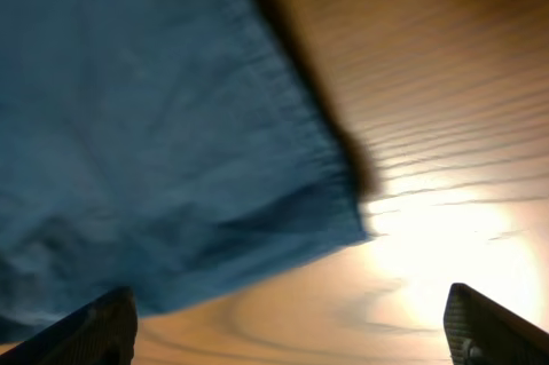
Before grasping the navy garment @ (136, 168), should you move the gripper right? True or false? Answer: false
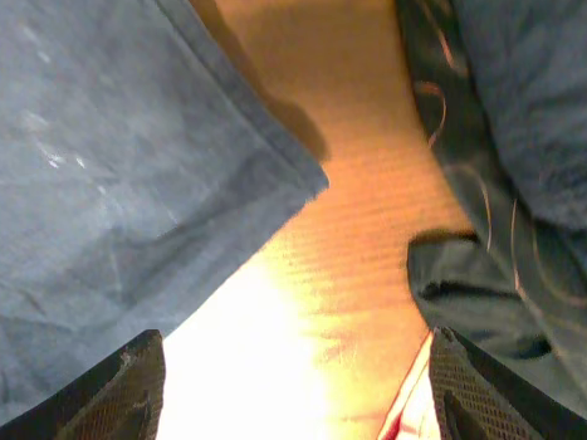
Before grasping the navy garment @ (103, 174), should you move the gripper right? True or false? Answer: false
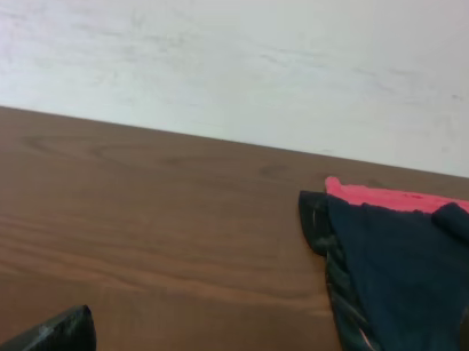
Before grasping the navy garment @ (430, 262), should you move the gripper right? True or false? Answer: true
